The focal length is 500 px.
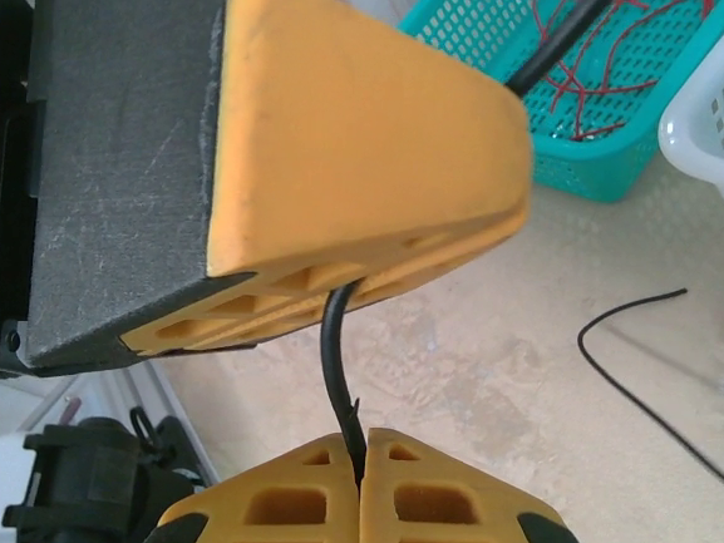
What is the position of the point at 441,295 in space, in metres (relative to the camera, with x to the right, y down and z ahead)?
(0.067, 0.020, 0.418)

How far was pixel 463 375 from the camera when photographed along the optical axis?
37.2 centimetres

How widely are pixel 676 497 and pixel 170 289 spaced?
0.318 meters

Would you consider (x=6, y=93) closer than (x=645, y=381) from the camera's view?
Yes

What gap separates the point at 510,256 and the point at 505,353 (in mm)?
83

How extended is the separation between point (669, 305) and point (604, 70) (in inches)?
9.05

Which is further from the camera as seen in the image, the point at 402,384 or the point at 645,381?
the point at 402,384

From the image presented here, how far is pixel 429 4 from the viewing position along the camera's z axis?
459 mm

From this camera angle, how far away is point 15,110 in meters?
0.081

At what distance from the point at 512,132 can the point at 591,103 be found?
16.92 inches

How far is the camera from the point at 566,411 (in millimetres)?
323

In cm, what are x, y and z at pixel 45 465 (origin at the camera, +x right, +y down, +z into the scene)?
(-21.3, 13.1, 32.6)

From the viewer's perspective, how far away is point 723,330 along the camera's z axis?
0.985 ft

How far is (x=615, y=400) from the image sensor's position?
1.023 feet

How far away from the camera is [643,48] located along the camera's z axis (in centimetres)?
43.2

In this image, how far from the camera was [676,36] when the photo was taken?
420mm

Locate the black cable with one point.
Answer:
[335,350]

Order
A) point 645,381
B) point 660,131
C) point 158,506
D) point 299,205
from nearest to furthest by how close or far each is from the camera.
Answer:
point 299,205 → point 660,131 → point 645,381 → point 158,506
